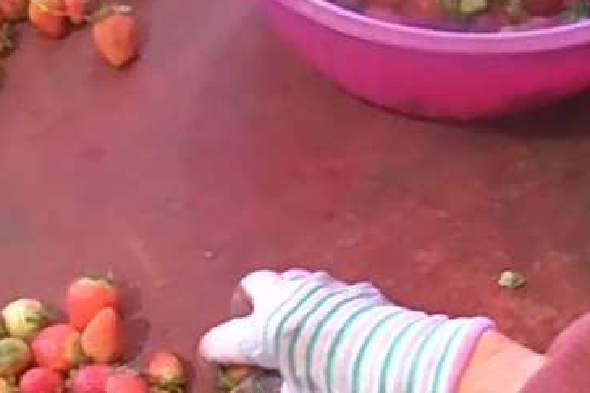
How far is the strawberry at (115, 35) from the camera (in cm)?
61.0
